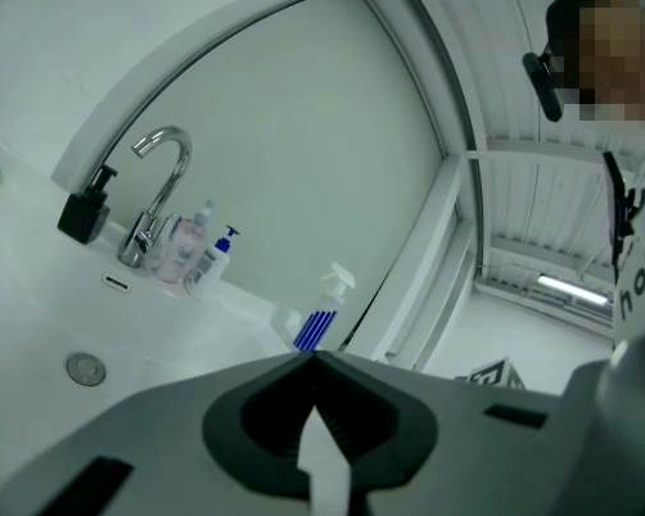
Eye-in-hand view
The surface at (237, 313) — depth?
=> 18.8 inches
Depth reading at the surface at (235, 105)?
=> 20.1 inches
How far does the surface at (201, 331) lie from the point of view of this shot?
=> 13.9 inches
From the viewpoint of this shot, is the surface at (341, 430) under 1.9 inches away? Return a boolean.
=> False
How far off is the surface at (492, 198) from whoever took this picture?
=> 73.2 inches
